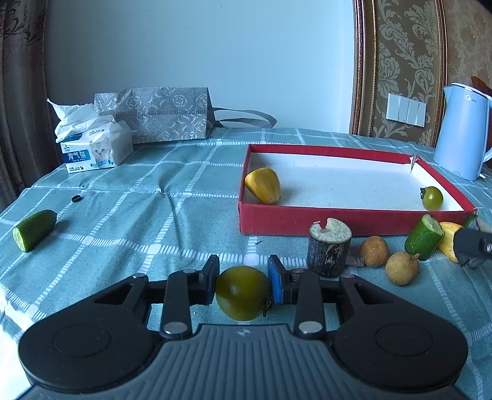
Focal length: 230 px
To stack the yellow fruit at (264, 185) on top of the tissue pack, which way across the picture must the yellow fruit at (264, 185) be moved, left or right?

left

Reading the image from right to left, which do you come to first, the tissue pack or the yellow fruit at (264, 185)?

the yellow fruit

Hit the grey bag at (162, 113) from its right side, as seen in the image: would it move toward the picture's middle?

no

